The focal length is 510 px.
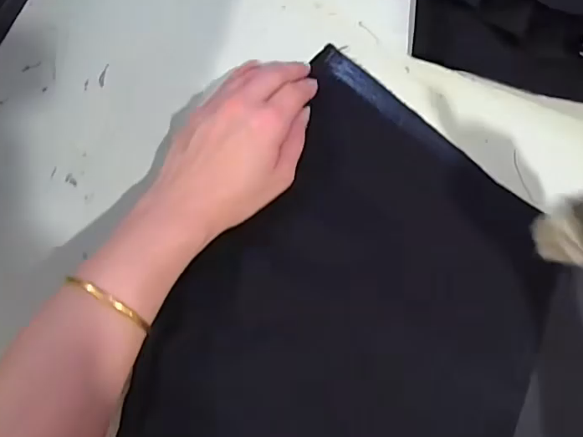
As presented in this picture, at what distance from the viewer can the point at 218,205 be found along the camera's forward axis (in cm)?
31.9

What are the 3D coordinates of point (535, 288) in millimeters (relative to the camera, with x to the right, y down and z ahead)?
(192, 56, 372)

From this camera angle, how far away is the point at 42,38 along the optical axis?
1.200 feet

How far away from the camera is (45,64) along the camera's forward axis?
1.186 ft

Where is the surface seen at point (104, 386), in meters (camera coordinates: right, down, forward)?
(-0.104, 0.086, 0.252)

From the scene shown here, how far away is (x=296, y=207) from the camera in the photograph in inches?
14.09

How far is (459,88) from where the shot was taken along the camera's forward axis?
41.9cm

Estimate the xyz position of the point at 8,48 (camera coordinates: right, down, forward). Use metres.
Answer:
(-0.240, -0.137, 0.358)

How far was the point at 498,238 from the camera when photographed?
37.9 cm

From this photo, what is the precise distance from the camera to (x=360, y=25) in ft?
1.36

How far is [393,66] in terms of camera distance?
411 millimetres

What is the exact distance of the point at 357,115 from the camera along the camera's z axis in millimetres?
390
